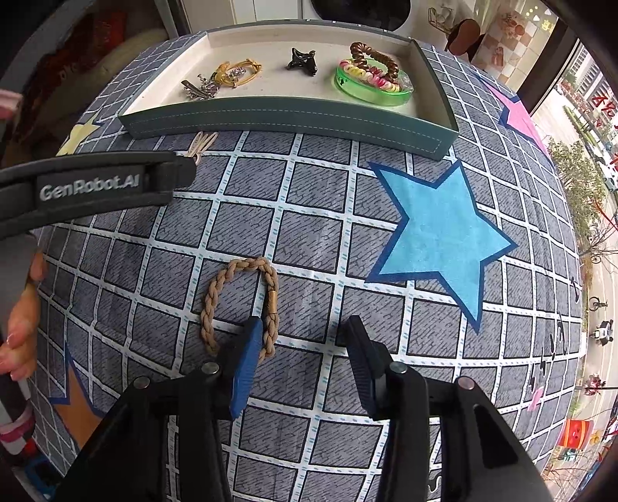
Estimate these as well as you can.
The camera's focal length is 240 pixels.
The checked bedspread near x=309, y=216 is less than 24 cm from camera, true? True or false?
True
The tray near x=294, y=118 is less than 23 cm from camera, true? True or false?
True
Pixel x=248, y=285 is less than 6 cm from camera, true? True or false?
False
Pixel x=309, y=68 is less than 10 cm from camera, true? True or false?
False
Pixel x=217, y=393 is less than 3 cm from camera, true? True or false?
False
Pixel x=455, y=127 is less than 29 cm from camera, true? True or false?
True
